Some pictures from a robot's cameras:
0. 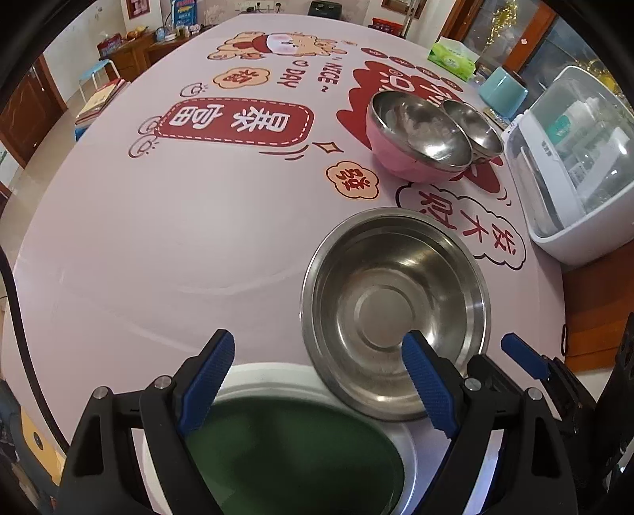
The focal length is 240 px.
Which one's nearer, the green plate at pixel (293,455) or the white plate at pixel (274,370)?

The green plate.

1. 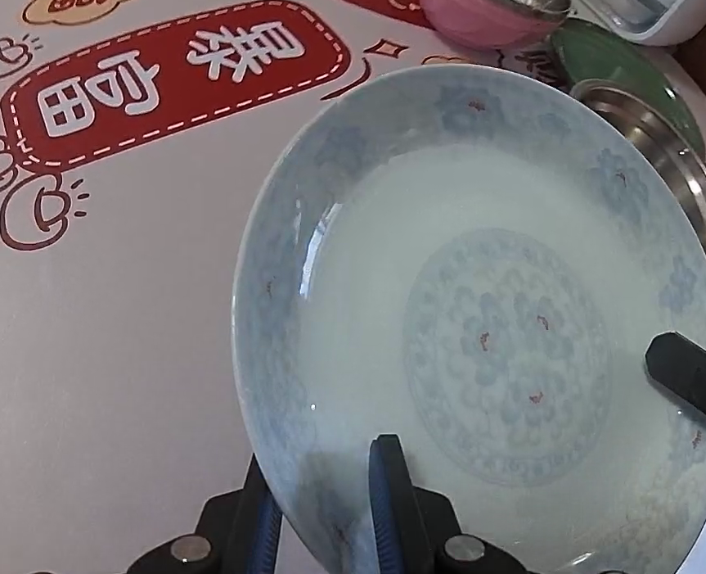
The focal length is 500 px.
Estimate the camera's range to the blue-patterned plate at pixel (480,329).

0.150 meters.

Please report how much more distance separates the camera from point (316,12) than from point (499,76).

0.158 meters.

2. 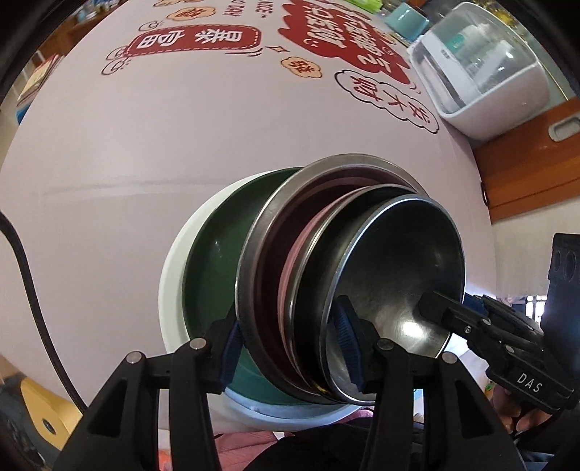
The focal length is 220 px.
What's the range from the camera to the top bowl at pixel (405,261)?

0.127 meters.

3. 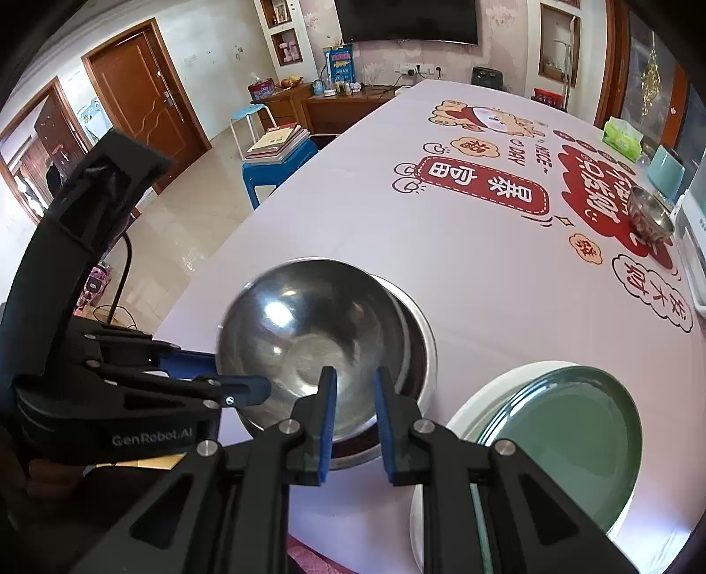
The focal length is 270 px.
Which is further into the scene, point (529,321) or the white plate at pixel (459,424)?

Point (529,321).

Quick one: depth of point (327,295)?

0.184 meters.

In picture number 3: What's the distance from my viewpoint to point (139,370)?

0.123 meters.

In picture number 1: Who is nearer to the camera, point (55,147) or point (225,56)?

Point (55,147).

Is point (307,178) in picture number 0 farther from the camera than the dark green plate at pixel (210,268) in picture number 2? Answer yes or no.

Yes.

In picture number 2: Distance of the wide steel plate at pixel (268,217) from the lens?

0.099 meters.

